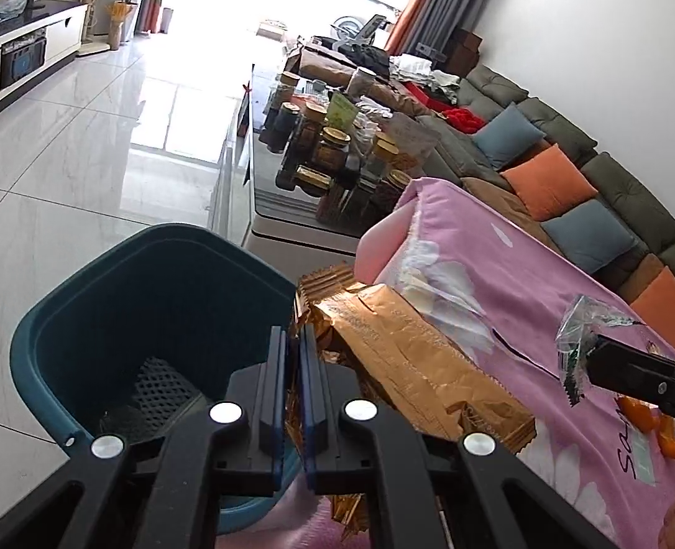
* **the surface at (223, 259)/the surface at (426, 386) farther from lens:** The surface at (223, 259)
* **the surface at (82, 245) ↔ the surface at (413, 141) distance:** 111.4 cm
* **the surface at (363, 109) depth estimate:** 148.5 cm
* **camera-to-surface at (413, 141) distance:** 114.4 cm
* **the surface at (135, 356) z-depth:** 31.4 cm
